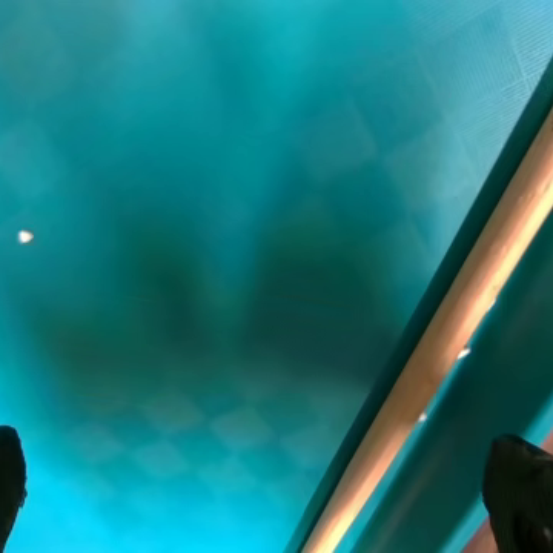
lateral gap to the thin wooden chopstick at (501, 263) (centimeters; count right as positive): 5
